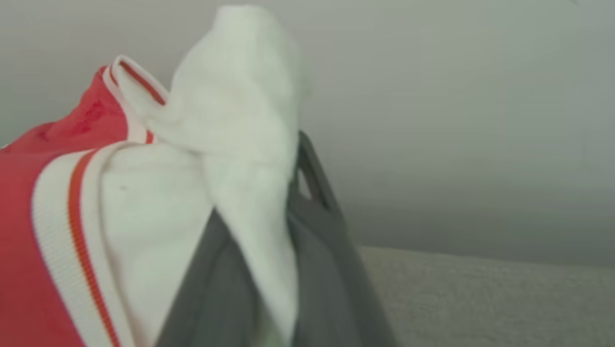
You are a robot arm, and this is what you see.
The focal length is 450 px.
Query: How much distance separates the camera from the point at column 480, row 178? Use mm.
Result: around 384 millimeters
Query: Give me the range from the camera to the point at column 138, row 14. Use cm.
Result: around 28.5 centimeters
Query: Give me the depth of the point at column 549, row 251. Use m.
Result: around 0.409 meters
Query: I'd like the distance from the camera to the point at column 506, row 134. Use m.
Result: around 0.352 meters
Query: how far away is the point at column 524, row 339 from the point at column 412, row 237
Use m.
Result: around 0.189 meters
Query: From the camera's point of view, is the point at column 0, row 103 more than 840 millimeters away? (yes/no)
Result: no
